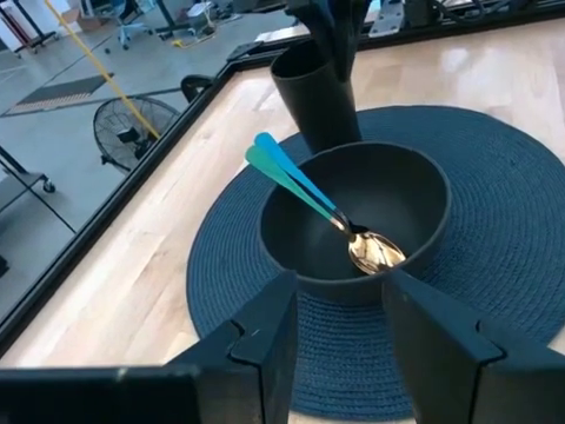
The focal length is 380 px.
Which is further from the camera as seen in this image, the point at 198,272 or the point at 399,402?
the point at 198,272

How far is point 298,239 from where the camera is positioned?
340mm

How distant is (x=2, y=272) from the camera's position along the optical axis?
2.263 meters

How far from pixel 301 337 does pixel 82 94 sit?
452.3cm

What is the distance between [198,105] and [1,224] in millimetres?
2685

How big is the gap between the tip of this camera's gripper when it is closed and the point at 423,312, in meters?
0.035

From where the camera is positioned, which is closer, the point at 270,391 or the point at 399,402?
the point at 270,391

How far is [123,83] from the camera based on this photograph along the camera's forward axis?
3.935 m

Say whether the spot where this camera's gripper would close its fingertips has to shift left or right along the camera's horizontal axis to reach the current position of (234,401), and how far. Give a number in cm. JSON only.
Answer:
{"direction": "left", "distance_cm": 2.2}

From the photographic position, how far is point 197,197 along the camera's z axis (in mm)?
504

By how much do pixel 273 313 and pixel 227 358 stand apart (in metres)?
0.019

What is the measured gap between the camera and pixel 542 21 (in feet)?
1.706

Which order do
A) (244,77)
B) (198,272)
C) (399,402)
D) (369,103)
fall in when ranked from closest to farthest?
1. (399,402)
2. (198,272)
3. (369,103)
4. (244,77)

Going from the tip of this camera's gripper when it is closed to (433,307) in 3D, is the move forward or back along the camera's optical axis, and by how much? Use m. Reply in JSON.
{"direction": "back", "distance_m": 0.032}

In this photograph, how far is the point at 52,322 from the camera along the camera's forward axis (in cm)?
42.6

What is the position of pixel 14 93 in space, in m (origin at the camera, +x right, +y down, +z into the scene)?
(-3.380, -1.496, 4.967)

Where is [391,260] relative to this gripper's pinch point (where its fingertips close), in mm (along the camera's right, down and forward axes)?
(70, 18, 188)

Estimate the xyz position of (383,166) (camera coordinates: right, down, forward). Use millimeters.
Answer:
(88, -39, 328)

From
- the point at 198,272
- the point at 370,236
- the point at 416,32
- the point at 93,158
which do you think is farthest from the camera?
the point at 93,158

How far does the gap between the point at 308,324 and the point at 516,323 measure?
0.152 m

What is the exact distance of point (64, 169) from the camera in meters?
2.959

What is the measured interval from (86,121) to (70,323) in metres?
3.614

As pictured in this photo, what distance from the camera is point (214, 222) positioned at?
44.9cm

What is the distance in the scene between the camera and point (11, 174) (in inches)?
115.88

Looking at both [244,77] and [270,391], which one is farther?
[244,77]

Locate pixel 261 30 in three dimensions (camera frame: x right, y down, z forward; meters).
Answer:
(-0.180, -1.628, 3.428)

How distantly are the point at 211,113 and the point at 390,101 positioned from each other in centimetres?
31.5
